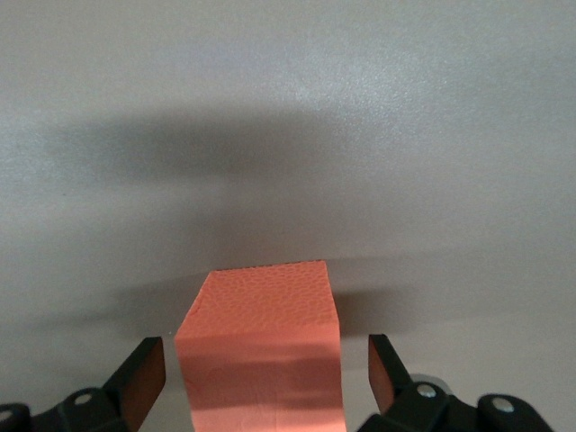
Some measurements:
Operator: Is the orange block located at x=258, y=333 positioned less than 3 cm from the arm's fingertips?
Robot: No.
